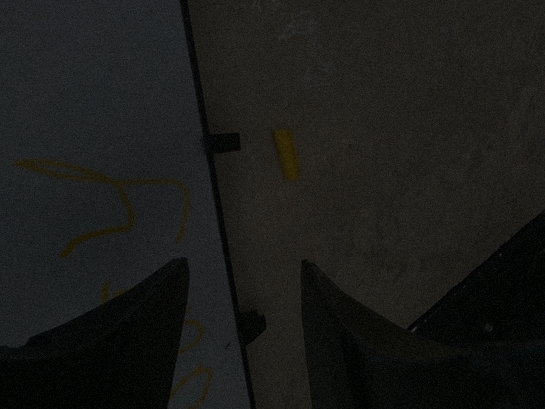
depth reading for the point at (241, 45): 26.6 centimeters
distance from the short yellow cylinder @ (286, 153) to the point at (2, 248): 19.0 centimeters
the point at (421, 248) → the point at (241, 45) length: 23.9 centimeters
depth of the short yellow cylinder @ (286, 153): 28.3 centimeters
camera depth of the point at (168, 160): 22.6 centimeters
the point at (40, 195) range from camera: 17.6 centimeters
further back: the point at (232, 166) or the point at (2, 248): the point at (232, 166)
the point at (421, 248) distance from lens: 34.6 centimeters
